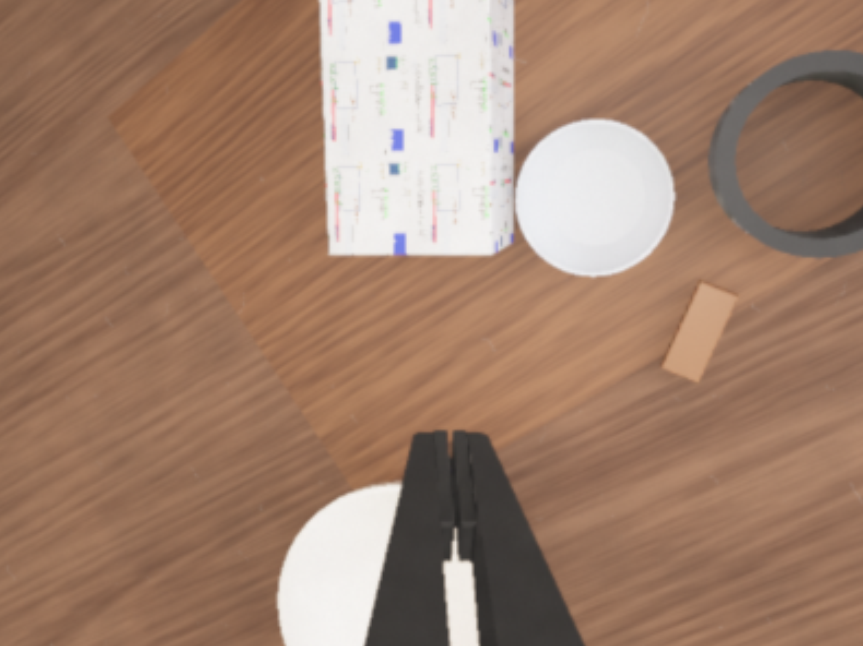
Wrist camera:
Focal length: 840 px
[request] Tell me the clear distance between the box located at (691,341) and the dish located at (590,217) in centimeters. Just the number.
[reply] 3.3
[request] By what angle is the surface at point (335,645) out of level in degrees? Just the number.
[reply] 53
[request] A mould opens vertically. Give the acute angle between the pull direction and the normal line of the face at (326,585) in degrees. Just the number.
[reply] 47
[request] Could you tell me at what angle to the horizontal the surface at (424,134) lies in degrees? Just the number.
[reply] 0
